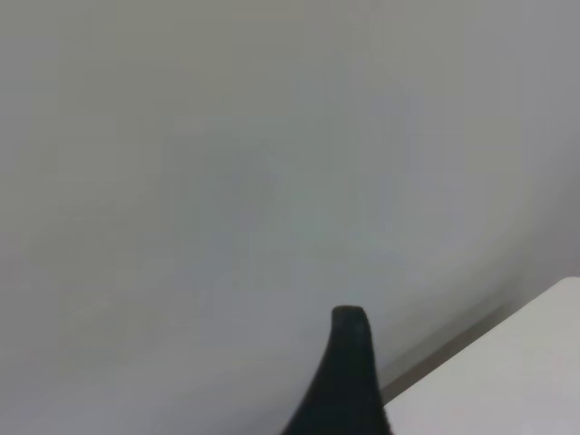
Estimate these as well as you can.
point (373, 233) depth value:
18.0 in
point (212, 59) to point (99, 378) dist:
8.9 in
viewer distance to point (212, 59):
11.0 in
Euclidean point (381, 90)–point (373, 233):
5.3 in
straight-line distance point (166, 203) to point (54, 390):
5.8 in
point (381, 90) or point (85, 38) farther away:
point (381, 90)
point (54, 390) distance from viewpoint:
14.0 in
